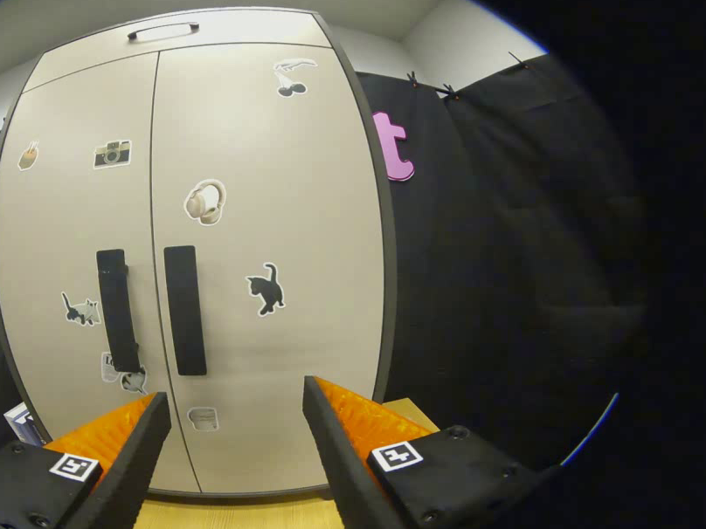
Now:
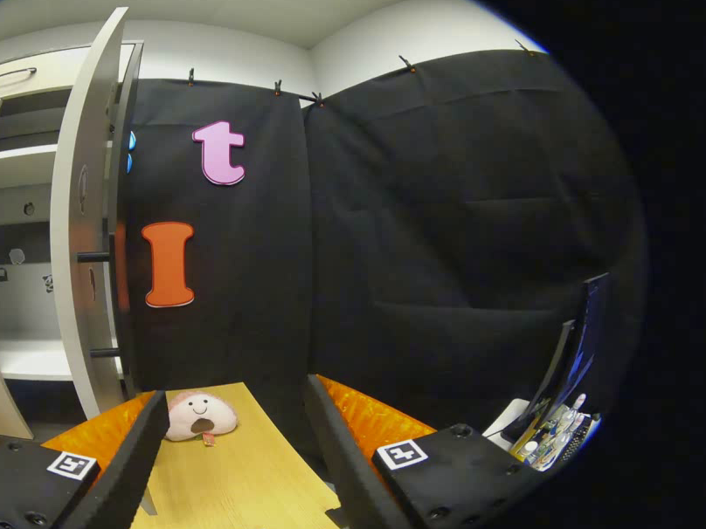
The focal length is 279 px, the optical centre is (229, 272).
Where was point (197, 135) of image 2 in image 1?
hidden
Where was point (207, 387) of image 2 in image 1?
hidden
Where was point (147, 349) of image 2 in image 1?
hidden
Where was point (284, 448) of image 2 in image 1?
hidden
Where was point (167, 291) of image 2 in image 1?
hidden
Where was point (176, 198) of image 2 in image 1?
hidden
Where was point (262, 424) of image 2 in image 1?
hidden
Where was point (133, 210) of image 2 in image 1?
hidden
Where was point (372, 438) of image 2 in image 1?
on the gripper
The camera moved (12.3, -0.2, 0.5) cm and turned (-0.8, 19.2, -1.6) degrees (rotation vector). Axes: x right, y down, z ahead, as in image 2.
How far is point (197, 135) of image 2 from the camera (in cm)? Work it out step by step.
Same point in image 1: hidden, so can't triangulate
Depth by eye ~ 82.3 cm
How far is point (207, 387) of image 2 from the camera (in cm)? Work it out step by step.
Same point in image 1: hidden, so can't triangulate
Depth by eye ~ 91.9 cm
